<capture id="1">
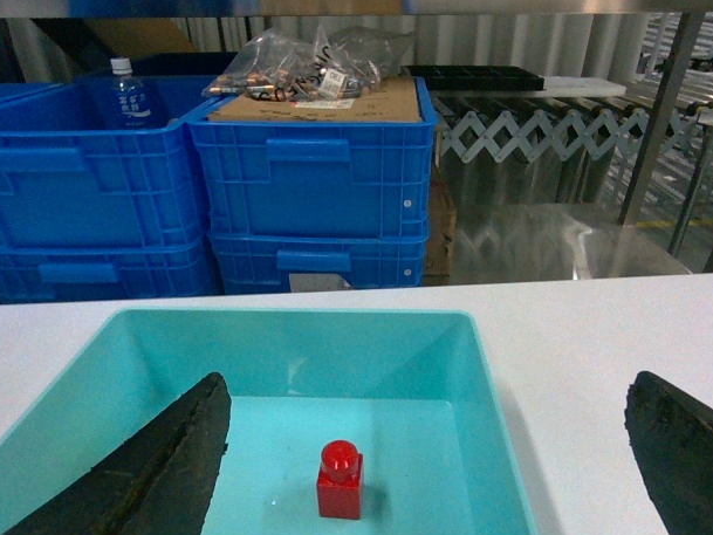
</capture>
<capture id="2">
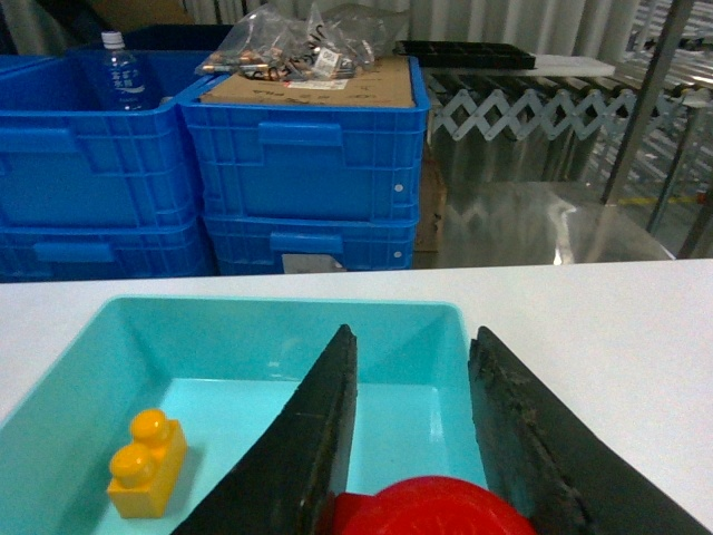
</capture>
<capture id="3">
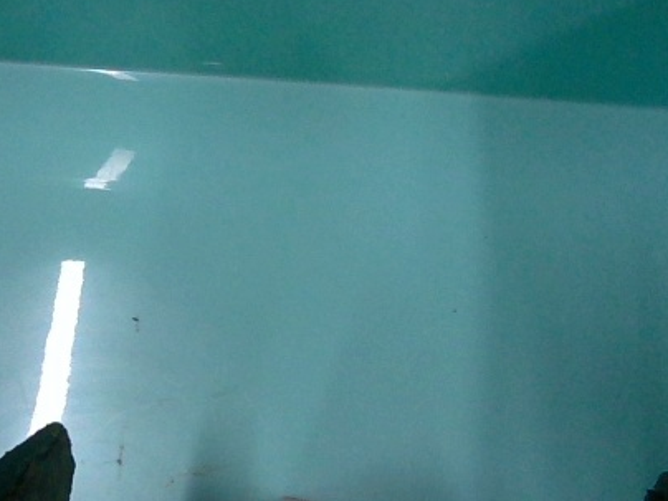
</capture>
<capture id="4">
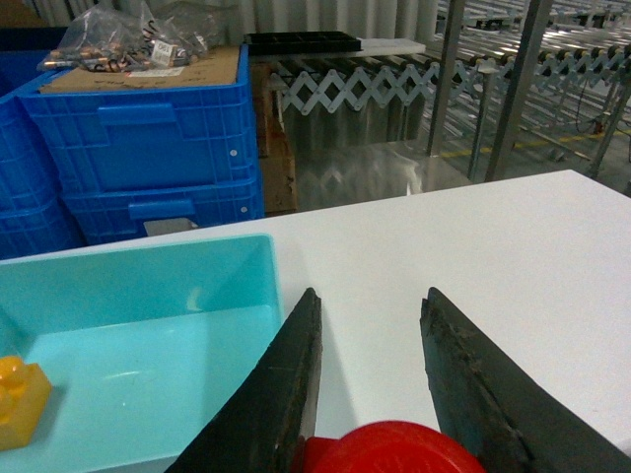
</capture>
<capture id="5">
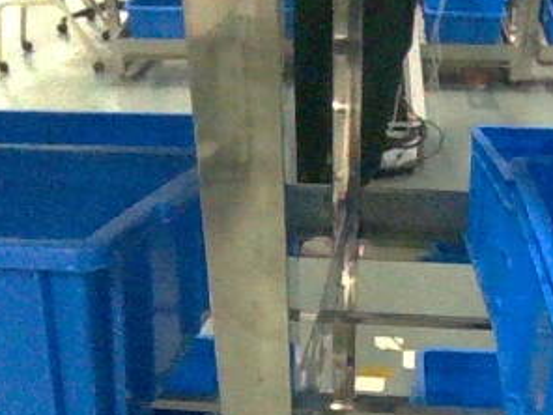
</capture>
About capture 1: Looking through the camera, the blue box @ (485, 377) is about 33 cm away.
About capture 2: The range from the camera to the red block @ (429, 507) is 6 cm.
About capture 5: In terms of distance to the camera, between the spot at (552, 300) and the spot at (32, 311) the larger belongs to the spot at (32, 311).
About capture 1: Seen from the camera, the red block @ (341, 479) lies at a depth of 32 cm.
